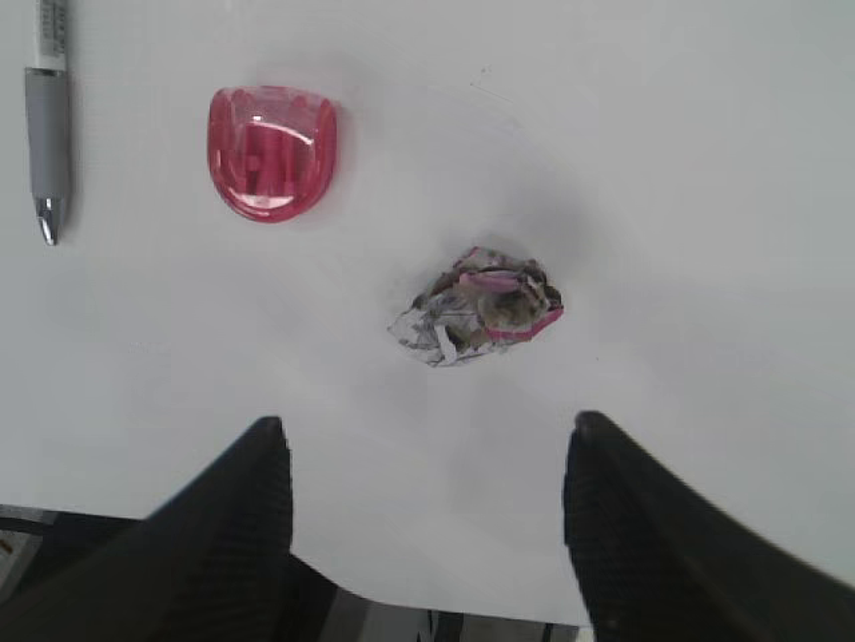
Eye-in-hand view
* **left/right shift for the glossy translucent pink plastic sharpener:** left: 1.7 inches
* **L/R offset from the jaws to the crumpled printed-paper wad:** right: 0.7 inches
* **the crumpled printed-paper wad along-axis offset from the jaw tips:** 3.1 inches
